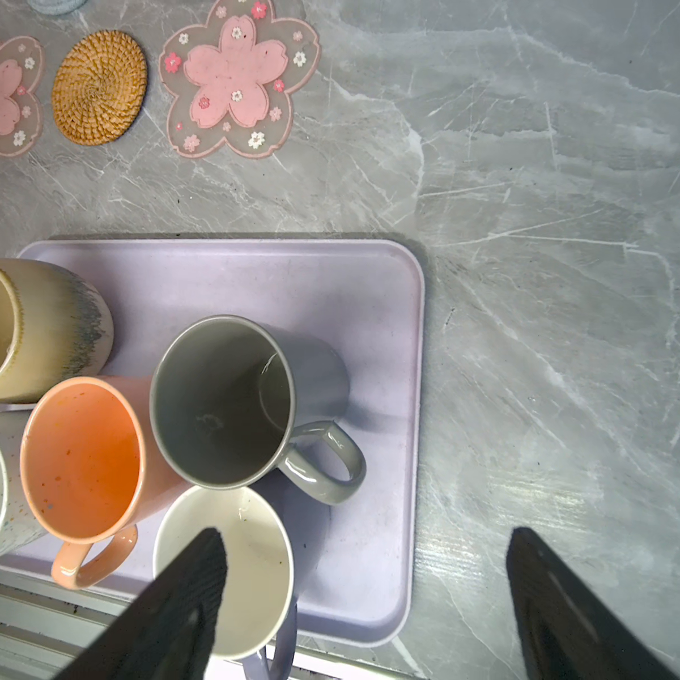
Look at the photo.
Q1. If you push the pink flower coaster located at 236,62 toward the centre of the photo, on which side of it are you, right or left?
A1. left

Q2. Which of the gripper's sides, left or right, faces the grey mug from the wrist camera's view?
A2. left

